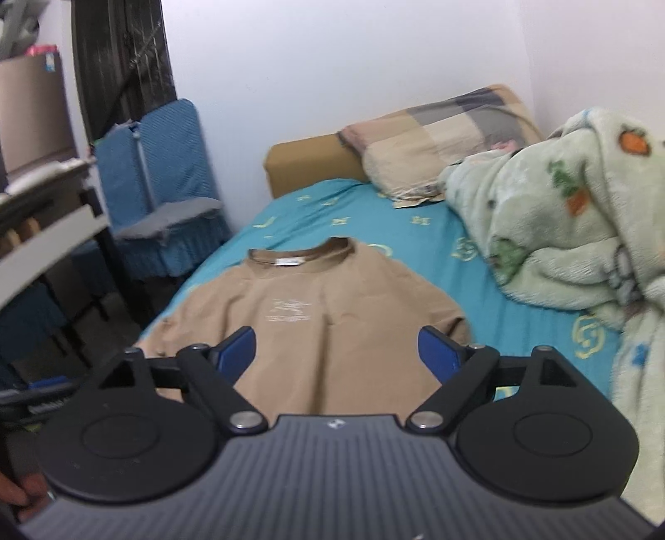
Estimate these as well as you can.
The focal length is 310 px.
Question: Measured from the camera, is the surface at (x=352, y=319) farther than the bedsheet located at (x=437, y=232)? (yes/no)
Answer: No.

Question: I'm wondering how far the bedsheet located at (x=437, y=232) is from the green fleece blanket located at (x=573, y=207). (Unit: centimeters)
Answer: Approx. 35.3 cm.

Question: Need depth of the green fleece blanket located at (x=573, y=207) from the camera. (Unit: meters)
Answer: Approx. 0.320 m.

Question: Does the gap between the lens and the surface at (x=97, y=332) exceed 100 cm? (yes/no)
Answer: Yes.

